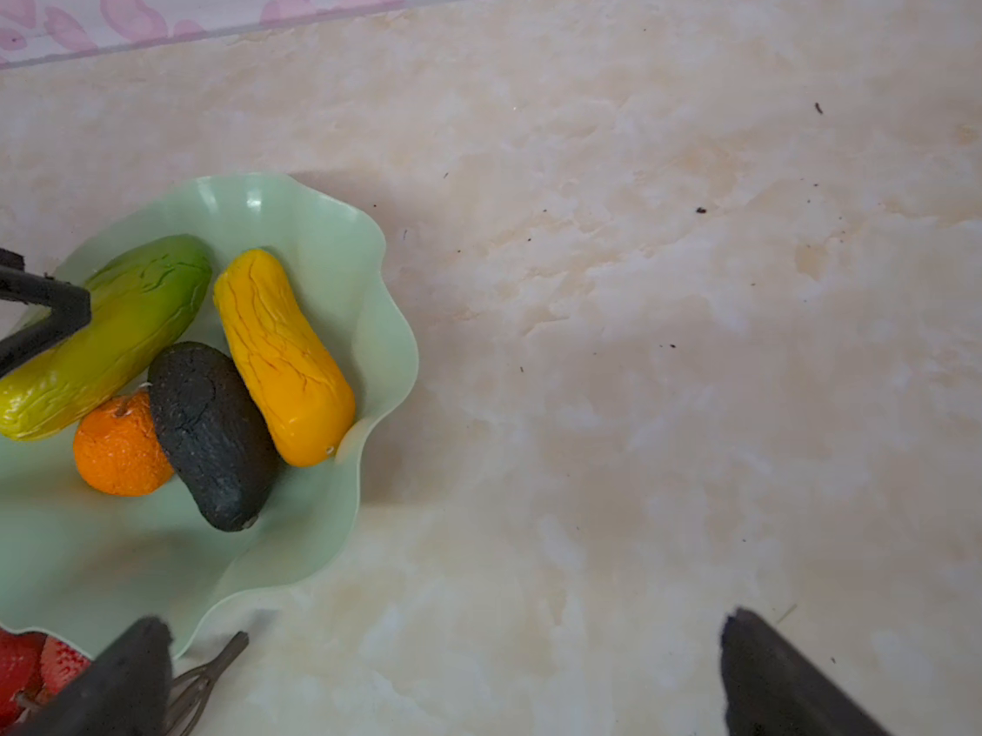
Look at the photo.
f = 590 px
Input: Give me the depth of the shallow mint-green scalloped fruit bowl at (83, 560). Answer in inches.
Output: Somewhere near 10.6 inches.
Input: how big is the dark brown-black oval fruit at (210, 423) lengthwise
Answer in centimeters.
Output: It's about 8.8 centimeters long.
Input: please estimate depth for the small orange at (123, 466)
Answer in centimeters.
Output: 29.0 centimeters from the camera.
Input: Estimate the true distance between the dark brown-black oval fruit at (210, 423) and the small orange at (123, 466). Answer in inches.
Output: It comes to 2.3 inches.
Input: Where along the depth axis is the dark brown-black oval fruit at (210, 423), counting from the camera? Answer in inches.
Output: Depth: 10.7 inches.
